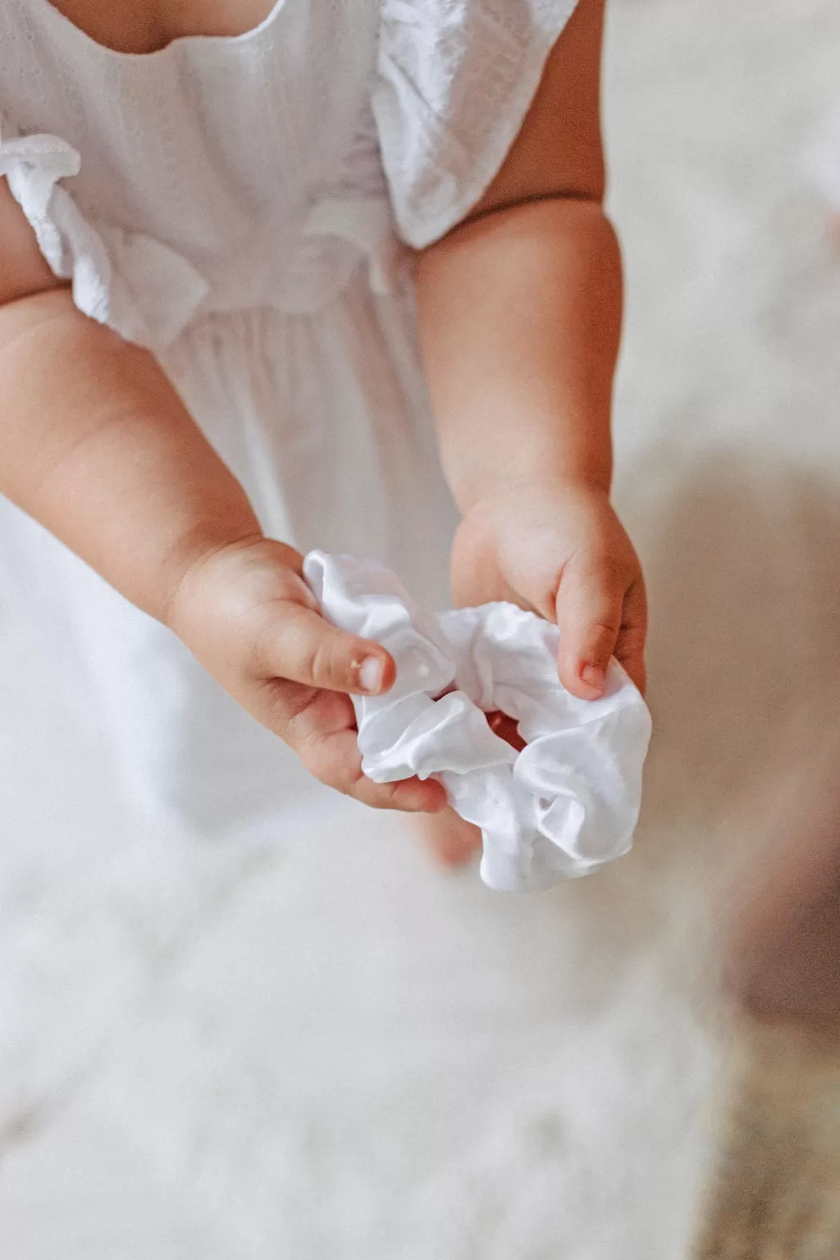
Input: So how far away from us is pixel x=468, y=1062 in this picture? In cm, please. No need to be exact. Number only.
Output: 56
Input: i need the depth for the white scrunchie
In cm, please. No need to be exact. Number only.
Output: 42
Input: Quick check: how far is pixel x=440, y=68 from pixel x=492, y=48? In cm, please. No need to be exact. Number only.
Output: 2
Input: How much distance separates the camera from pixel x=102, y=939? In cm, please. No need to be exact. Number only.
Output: 60
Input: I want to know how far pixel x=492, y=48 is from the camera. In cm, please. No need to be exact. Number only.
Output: 48
